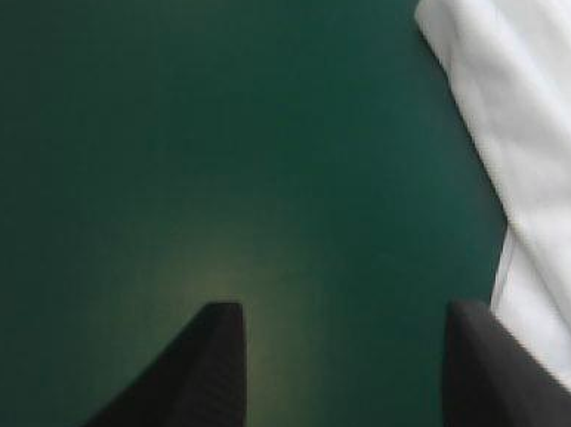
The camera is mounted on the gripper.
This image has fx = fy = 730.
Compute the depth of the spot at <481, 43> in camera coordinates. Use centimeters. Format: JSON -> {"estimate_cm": 30.2}
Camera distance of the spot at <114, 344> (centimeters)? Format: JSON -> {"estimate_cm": 35.4}
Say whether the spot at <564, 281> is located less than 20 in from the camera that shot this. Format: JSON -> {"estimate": true}
